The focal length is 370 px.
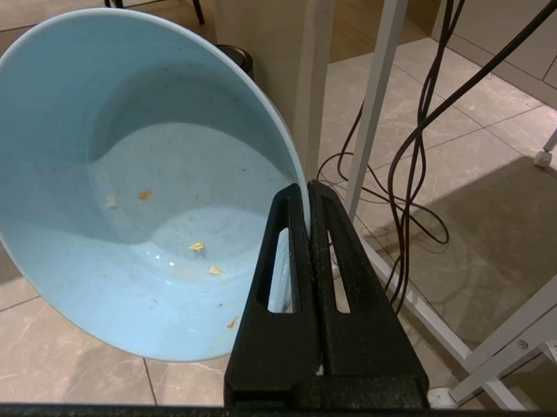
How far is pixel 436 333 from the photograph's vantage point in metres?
0.653

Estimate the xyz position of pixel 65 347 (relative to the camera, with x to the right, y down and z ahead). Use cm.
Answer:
(-44.5, 29.0, 77.5)

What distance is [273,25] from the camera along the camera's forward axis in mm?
830

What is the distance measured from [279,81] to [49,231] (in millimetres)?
810

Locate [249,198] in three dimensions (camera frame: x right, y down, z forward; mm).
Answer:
(-13, -5, 173)

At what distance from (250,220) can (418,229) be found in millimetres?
884

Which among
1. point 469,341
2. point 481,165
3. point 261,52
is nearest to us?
point 469,341

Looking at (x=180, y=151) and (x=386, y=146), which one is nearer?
(x=180, y=151)

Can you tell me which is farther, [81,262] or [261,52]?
[261,52]

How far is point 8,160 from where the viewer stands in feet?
0.474

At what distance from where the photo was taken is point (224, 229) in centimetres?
18.2

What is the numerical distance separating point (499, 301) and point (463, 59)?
112.0 cm

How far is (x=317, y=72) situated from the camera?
76.8cm

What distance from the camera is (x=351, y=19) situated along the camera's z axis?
72.52 inches

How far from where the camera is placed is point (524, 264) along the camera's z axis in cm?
91.7

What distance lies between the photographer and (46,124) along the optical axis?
148 millimetres

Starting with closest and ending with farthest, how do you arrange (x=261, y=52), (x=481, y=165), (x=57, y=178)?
(x=57, y=178) < (x=261, y=52) < (x=481, y=165)

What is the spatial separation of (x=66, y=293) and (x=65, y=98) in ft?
0.269

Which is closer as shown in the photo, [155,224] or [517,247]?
[155,224]

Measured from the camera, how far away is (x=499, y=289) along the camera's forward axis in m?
0.867

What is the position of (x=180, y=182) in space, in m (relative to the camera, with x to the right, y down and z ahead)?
(-0.046, -0.012, 0.177)

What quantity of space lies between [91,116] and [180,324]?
9.9 centimetres

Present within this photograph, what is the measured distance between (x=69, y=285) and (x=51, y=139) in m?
0.063
